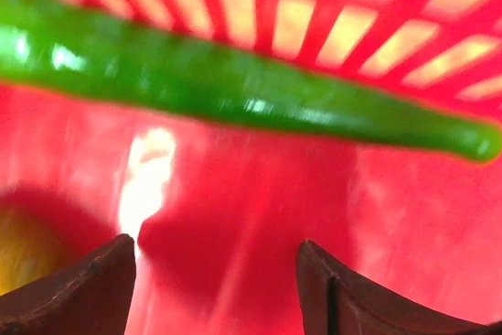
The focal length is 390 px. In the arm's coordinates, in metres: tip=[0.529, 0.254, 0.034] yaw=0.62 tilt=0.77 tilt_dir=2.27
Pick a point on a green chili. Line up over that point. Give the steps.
Green chili: at (213, 72)
Spot straight below the gripper: (215, 244)
Gap right in the picture ~ 0.003 m
Gap up in the picture ~ 0.059 m
Picture right, in the arm's axes = (cos(yaw), sin(yaw)) = (cos(0.62), sin(0.62)) = (0.814, 0.581)
Picture up, in the arm's axes = (-sin(yaw), cos(yaw)) = (-0.581, 0.814)
Move = gap right * picture right + gap up * picture up = 0.003 * (0.814, 0.581) + 0.059 * (-0.581, 0.814) = (-0.032, 0.050) m
New position = tip + move = (0.529, 0.254) + (-0.032, 0.050) = (0.497, 0.304) m
Length of the move = sqrt((-0.032)**2 + 0.050**2) = 0.059 m
Already lined up (within 0.02 m)? 0.059 >= 0.02, so no
